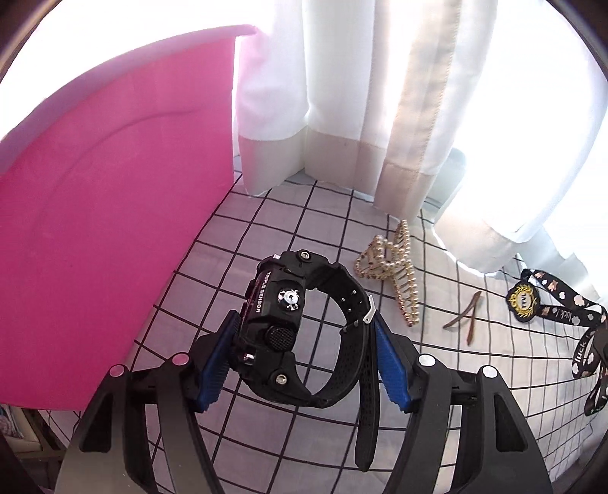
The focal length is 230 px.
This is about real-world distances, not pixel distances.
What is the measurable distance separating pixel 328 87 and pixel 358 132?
0.056m

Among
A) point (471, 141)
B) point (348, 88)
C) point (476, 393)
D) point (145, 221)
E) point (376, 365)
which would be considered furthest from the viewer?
point (471, 141)

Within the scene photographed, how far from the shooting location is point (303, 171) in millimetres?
290

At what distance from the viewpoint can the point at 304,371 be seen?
16.2cm

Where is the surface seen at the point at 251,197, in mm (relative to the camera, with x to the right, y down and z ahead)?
(-60, -63, 257)

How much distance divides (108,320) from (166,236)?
8.4 cm

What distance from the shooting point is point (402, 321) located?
0.190m

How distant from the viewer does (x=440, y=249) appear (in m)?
0.239

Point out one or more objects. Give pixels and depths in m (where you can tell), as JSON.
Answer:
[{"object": "checked cloth", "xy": [266, 228], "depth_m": 0.234}, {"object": "black digital watch", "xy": [281, 322], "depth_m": 0.086}, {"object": "pink box", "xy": [95, 228]}, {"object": "brown hair clip", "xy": [474, 303], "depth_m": 0.202}]

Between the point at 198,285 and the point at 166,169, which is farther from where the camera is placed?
the point at 198,285

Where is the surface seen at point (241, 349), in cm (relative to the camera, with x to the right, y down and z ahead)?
(-2.4, 3.7, 8.2)

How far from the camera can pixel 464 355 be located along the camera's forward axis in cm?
17.1

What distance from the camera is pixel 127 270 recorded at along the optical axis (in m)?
0.130

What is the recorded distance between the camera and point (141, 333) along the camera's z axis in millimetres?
160

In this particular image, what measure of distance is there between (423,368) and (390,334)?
0.025 m

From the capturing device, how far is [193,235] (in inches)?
8.40

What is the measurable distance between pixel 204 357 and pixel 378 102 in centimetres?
22.4

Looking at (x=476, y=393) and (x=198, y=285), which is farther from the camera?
(x=198, y=285)
